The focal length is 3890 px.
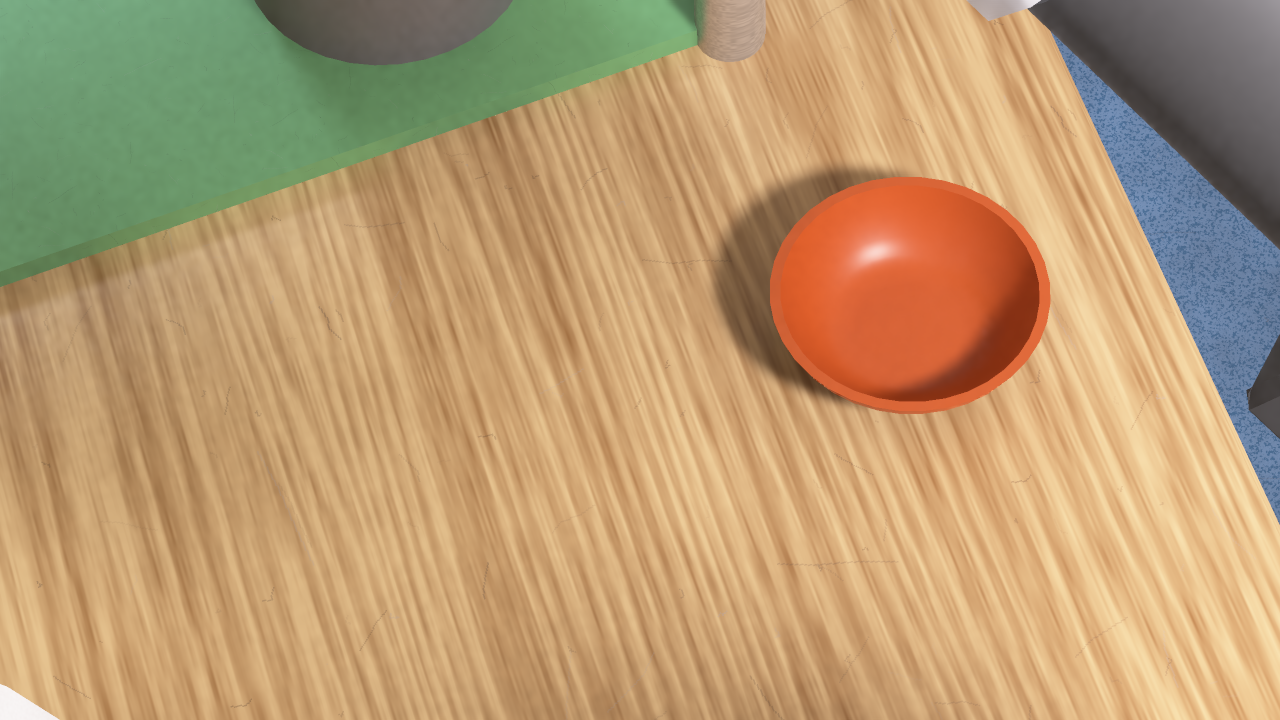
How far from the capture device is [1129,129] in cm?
223.3

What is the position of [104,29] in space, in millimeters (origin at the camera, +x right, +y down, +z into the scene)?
(-159, -98, 1152)

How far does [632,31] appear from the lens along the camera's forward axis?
3.761 ft

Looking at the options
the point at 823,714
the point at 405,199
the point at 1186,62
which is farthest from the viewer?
the point at 405,199

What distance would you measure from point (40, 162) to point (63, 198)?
15 millimetres

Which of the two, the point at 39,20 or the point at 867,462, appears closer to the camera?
the point at 867,462

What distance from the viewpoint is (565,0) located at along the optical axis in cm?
115.3

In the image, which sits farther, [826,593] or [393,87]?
[393,87]

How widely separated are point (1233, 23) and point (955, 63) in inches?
22.49

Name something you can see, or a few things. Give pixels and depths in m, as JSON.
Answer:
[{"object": "bowl", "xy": [910, 294], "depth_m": 1.098}]

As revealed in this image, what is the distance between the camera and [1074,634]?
1.04 meters

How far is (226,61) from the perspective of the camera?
114.5 centimetres

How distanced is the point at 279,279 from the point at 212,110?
59 mm

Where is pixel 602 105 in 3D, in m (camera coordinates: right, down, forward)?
(-0.011, -0.075, 1.141)

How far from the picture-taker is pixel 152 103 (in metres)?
1.14

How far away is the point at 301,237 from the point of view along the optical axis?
1119 mm

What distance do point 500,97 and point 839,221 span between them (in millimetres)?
111

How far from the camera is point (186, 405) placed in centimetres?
109.0
